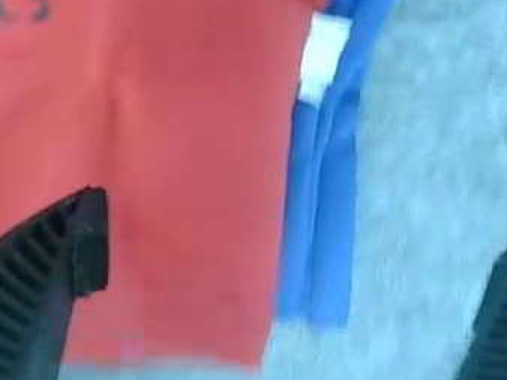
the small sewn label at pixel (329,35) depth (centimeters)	17.0
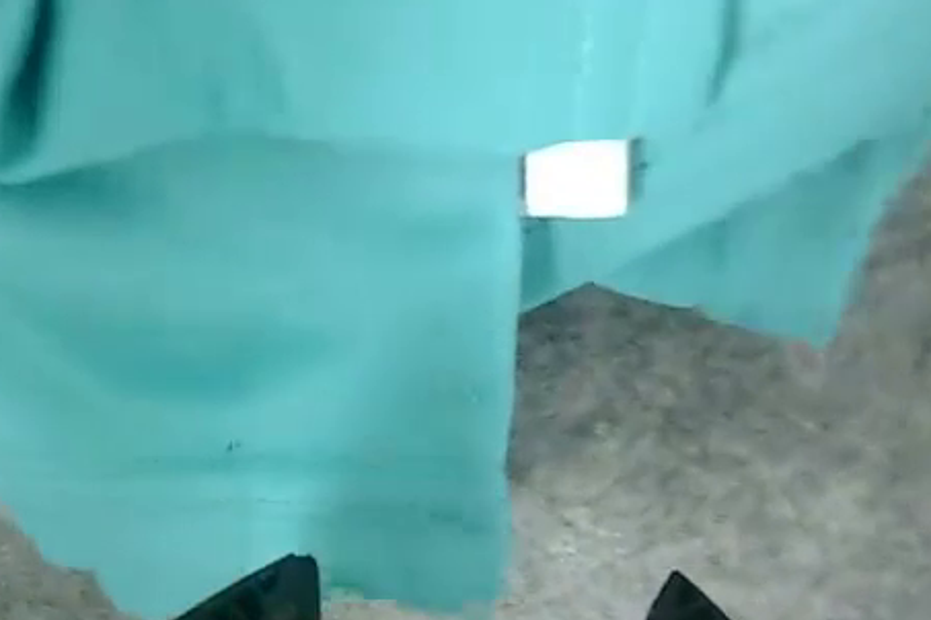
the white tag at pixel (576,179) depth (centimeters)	12.3
